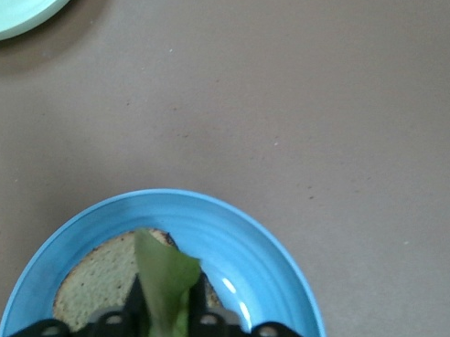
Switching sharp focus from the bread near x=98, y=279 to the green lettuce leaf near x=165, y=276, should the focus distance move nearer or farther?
nearer
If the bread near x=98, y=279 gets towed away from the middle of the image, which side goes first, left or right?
left
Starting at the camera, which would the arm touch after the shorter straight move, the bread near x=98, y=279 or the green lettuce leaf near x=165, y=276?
the green lettuce leaf
